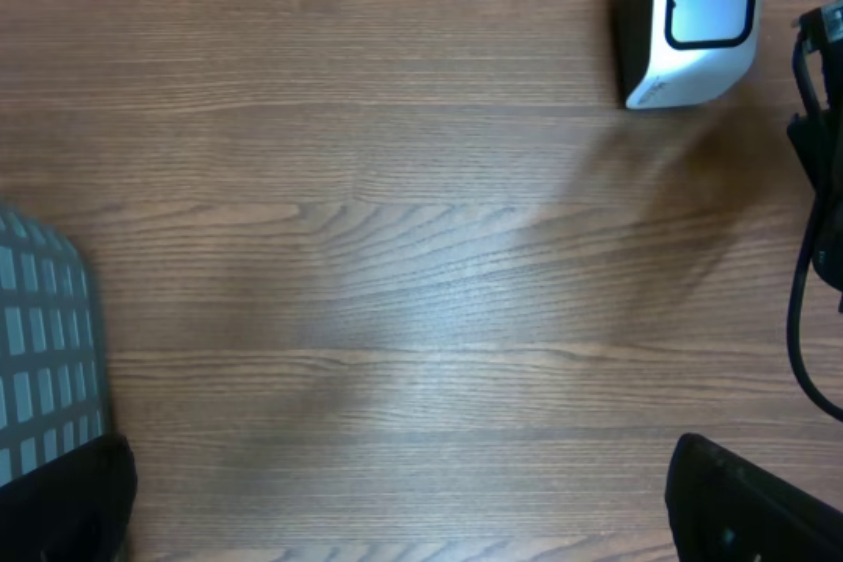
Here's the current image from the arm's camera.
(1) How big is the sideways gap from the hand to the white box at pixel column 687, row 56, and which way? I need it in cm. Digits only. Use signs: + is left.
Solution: -23.2
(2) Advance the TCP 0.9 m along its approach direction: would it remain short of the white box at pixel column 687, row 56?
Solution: No.
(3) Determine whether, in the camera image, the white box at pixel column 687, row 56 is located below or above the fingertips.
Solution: Above.
